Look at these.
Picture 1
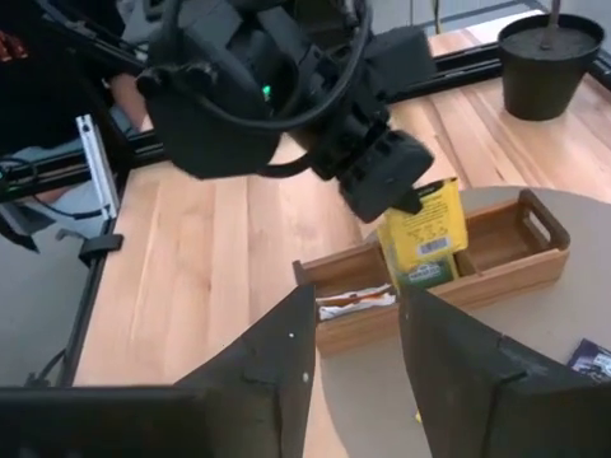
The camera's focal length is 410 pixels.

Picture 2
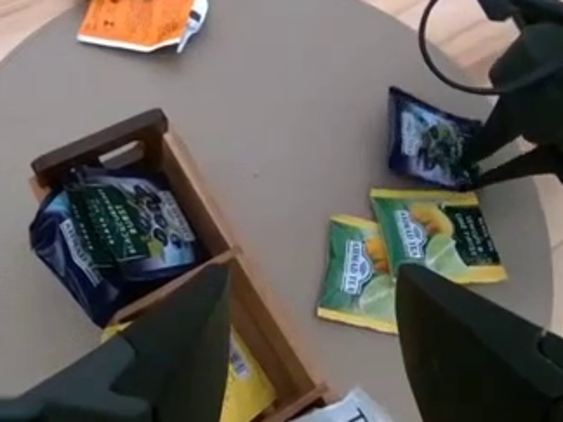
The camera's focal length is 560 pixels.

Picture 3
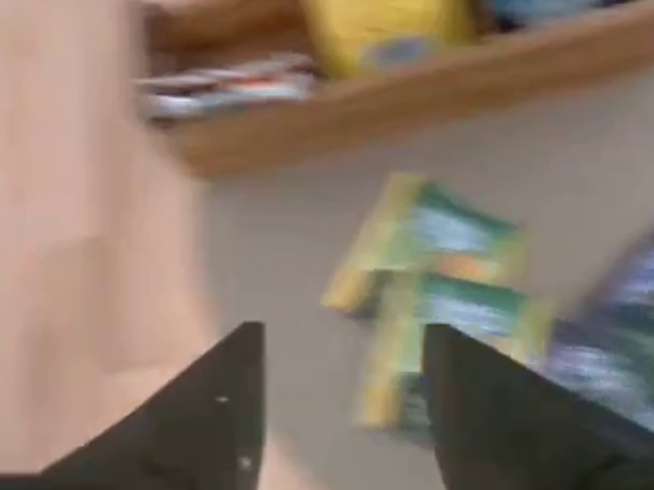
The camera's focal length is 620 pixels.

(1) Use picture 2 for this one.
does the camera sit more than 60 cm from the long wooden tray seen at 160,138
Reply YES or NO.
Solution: NO
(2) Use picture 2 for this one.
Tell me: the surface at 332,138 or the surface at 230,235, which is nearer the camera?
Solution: Between the surface at 332,138 and the surface at 230,235, the one closer to the camera is the surface at 230,235.
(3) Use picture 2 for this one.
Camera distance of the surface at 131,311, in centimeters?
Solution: The surface at 131,311 lies at roughly 25.4 cm from the camera.
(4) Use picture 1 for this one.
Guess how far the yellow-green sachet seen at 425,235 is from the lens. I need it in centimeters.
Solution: The depth of the yellow-green sachet seen at 425,235 is 35.8 cm.
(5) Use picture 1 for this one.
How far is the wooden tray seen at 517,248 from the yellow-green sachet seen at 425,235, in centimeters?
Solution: Measured in 3D, the distance from the wooden tray seen at 517,248 to the yellow-green sachet seen at 425,235 is 12.6 cm.
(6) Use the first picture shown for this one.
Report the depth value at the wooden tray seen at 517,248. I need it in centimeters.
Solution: The z-distance from the camera to the wooden tray seen at 517,248 is 41.3 cm.
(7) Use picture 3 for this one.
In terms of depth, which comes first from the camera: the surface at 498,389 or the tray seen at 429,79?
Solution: Between the surface at 498,389 and the tray seen at 429,79, the lens is nearest to the surface at 498,389.
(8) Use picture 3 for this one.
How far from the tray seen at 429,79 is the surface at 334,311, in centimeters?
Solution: From the surface at 334,311 to the tray seen at 429,79 it is 11.9 cm.
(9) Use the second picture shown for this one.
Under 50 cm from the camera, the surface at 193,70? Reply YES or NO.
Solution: YES
